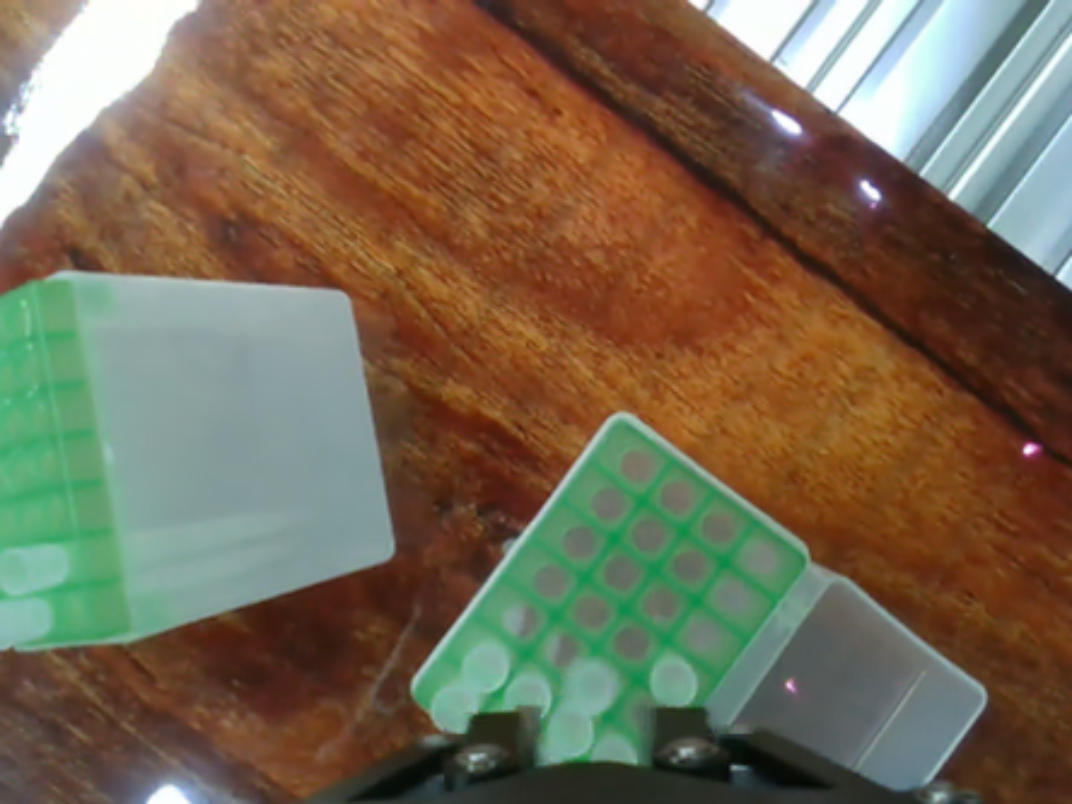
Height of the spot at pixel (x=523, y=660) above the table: 13.4 cm
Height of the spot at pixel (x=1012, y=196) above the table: 0.0 cm
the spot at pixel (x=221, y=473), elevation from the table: 10.9 cm
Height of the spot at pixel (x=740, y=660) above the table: 13.0 cm
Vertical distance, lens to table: 51.1 cm
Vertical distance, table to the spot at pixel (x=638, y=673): 13.5 cm
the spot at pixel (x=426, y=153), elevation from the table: 0.0 cm
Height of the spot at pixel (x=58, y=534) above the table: 14.4 cm
